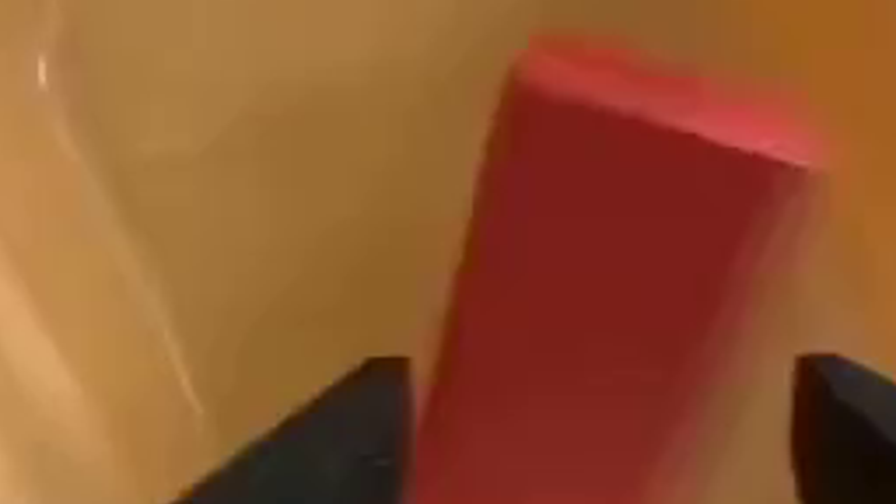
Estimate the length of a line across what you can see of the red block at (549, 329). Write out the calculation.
Actual span ~ 2.9 cm
Edges: (453, 293), (718, 392)
Span in the image = sqrt((718 - 453)**2 + (392 - 293)**2) = 283 px
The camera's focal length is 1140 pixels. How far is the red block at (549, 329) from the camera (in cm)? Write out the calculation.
Distance from the camera = focal length * actual span / span in the image = 1140 * 2.9 / 283 = 11.7 cm
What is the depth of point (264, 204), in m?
0.128
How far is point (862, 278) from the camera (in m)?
0.144
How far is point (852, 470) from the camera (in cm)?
9.2
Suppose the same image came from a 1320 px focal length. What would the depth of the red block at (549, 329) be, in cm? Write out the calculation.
Distance from the camera = focal length * actual span / span in the image = 1320 * 2.9 / 283 = 13.5 cm
